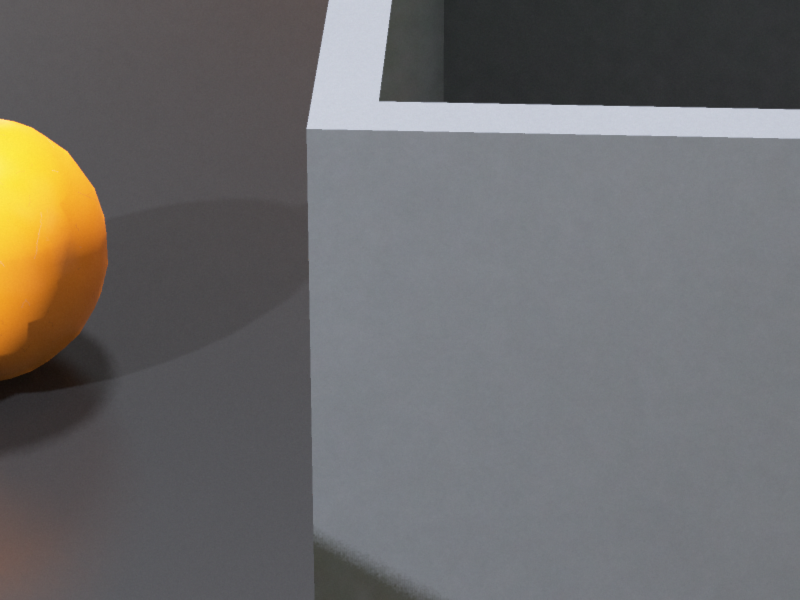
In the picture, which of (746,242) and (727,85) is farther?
(727,85)

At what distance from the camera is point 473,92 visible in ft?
2.186

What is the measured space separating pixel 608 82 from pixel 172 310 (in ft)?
0.610

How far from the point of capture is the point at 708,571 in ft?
1.385

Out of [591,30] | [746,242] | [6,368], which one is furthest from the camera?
[6,368]

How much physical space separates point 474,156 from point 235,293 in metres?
0.428

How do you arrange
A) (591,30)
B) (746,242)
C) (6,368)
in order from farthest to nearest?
(6,368), (591,30), (746,242)

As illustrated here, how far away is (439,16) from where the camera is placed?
0.630 m

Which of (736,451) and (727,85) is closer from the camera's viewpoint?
(736,451)

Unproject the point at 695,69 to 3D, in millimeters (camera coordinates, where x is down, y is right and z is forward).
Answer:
(-48, 62, 661)

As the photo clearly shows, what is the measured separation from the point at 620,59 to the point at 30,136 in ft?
0.561

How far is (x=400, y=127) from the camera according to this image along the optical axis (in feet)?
1.292

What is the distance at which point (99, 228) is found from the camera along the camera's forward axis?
0.766m

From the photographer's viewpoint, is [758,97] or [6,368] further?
[6,368]

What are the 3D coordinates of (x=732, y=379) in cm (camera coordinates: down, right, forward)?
(1.0, 4.3, 40.8)

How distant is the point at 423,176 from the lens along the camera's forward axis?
1.299 feet

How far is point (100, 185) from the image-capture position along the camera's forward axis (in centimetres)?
87.4

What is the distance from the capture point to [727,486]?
41.6 cm

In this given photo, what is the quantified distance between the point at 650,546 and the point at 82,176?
1.215ft

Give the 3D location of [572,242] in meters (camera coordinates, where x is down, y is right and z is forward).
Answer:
(-0.007, 0.022, 0.399)

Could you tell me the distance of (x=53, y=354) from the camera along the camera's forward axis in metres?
0.767

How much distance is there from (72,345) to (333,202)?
40.4cm

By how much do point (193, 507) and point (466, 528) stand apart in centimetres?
31.2
